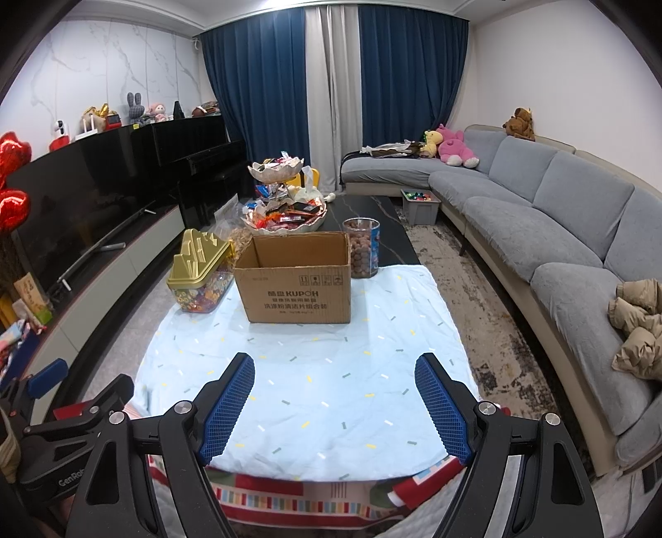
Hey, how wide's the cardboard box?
22.9 centimeters

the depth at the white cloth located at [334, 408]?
39.0 centimeters

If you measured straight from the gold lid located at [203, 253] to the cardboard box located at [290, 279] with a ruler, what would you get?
28.0 centimeters

